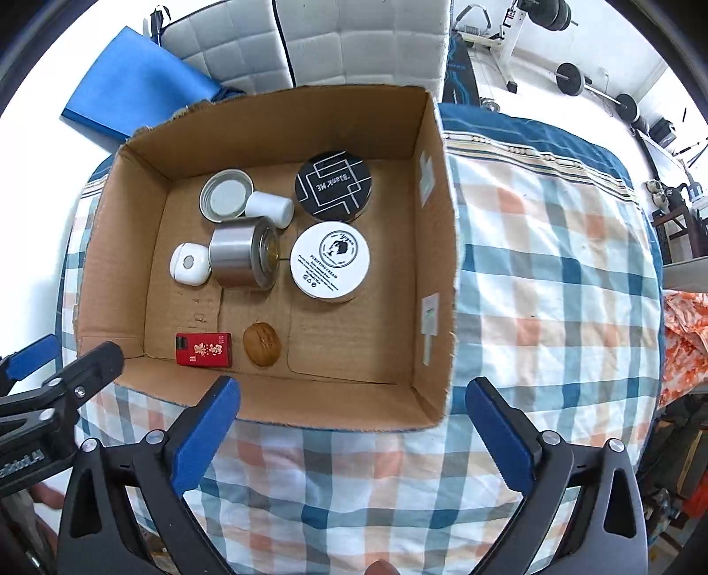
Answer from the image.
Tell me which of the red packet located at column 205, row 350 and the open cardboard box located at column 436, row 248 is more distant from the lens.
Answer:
red packet
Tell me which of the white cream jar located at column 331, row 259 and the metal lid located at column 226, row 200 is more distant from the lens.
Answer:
metal lid
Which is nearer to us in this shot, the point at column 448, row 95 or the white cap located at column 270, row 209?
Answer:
white cap located at column 270, row 209
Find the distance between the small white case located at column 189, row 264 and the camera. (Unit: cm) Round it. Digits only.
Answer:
26
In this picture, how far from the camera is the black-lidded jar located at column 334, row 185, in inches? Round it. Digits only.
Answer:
10
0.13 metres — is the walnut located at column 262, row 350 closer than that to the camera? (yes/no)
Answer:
No
